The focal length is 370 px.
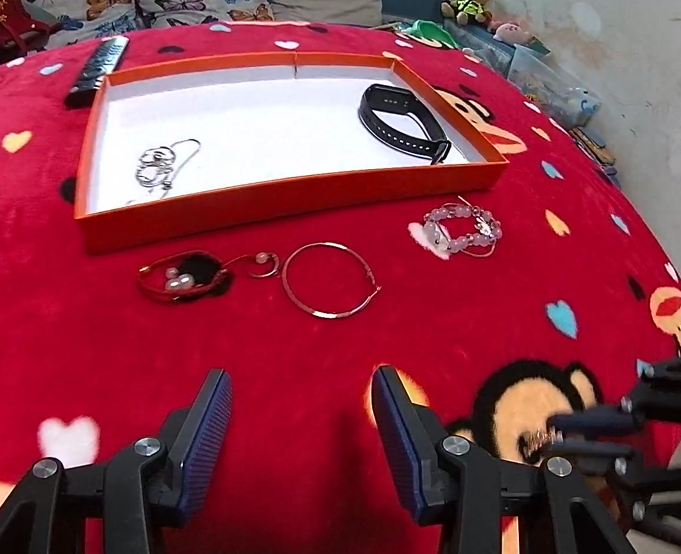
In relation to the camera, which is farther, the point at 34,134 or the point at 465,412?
the point at 34,134

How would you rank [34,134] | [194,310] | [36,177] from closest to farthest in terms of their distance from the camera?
[194,310], [36,177], [34,134]

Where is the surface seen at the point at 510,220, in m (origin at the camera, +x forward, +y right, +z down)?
(0.270, 0.138, -0.045)

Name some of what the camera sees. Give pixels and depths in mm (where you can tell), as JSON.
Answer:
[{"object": "red cord bracelet", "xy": [190, 281]}, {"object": "black remote", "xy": [98, 68], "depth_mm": 259}, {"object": "orange tray", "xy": [290, 204], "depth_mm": 206}, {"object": "pink bead bracelet", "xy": [462, 234]}, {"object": "black wristband", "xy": [400, 124]}, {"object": "silver chain", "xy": [160, 166]}]

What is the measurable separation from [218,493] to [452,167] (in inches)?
9.17

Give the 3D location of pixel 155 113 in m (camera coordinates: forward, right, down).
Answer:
(0.251, -0.150, -0.137)

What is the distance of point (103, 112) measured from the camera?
0.223m

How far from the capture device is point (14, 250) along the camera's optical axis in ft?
0.502

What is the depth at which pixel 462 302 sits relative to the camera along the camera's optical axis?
0.207 m

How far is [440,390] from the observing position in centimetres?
17.1

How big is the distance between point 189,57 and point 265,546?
432 mm

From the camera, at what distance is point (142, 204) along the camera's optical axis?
159mm

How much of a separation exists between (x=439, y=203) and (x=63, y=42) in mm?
1626

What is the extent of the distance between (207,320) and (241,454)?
0.065 metres

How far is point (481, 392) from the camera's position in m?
0.176

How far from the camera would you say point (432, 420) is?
93 millimetres

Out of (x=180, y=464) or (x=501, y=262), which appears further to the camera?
(x=501, y=262)

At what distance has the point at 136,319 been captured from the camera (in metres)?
0.154
